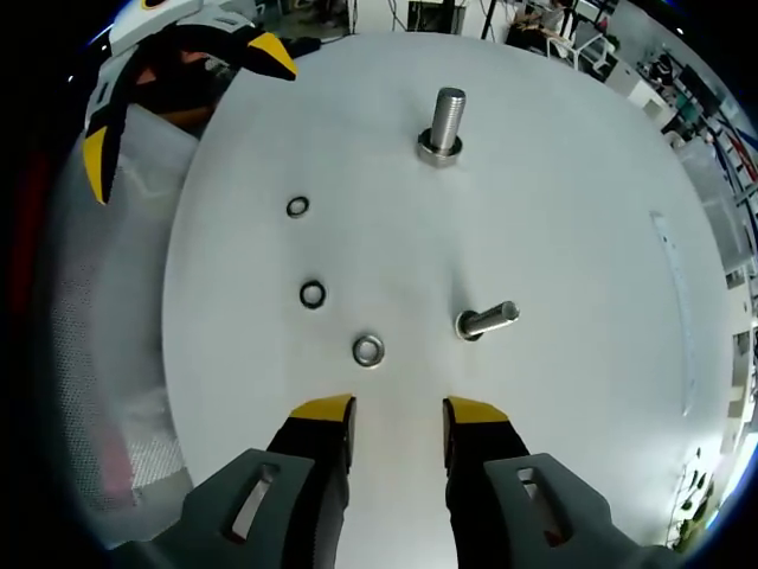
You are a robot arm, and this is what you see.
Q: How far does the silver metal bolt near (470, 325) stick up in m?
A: 0.061
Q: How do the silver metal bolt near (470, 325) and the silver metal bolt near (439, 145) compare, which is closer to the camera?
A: silver metal bolt near (470, 325)
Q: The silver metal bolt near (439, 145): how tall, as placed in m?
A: 0.066
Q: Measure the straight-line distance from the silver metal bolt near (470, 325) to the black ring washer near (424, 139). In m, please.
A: 0.141
